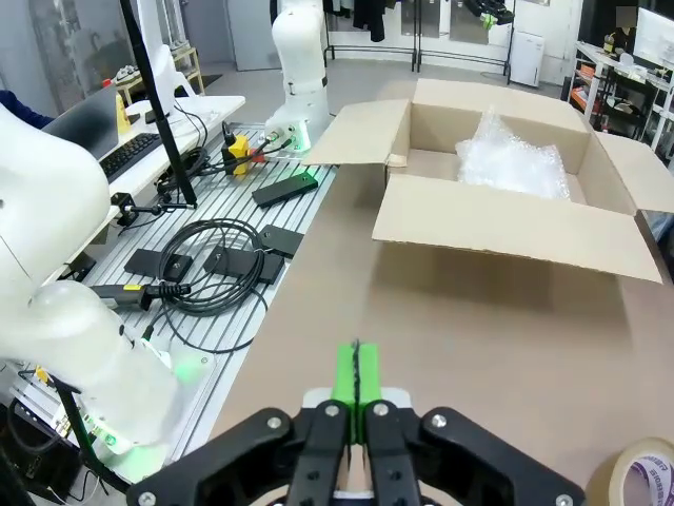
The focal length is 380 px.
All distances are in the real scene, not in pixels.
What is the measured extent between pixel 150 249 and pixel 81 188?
516 millimetres

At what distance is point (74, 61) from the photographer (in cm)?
237.5

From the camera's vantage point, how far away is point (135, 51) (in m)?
0.49

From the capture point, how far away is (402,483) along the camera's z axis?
0.07 m

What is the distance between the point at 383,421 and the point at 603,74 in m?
3.36

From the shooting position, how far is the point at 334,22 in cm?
383.3

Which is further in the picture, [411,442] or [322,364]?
[322,364]

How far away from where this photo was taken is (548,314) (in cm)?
41.6

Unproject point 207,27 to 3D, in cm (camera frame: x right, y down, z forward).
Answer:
(-166.5, -298.7, 401.5)

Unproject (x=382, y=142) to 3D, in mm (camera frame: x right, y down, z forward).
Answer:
(65, -166, 515)

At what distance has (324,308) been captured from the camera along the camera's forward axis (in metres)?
0.45

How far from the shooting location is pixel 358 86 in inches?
133.29

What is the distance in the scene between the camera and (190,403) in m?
0.51

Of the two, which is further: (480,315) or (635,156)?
(635,156)

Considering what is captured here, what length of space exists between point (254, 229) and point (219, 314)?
0.646ft

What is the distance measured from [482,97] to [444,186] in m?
0.32

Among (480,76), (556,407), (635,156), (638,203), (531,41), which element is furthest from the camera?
(480,76)
